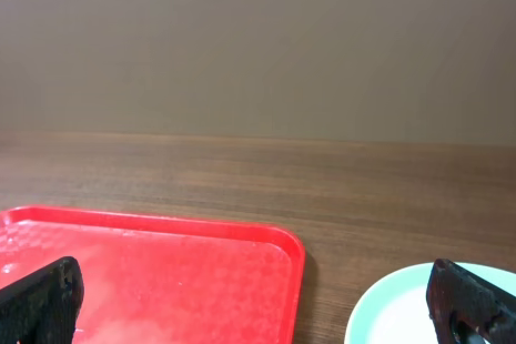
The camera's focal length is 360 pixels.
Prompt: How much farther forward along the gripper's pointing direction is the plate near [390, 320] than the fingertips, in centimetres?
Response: 13.1

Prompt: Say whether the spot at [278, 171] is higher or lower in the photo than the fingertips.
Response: higher

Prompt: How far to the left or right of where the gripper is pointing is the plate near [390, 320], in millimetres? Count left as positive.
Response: -107

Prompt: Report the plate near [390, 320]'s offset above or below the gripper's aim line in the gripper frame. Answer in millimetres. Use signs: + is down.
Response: 177

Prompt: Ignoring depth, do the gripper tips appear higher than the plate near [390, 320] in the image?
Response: yes

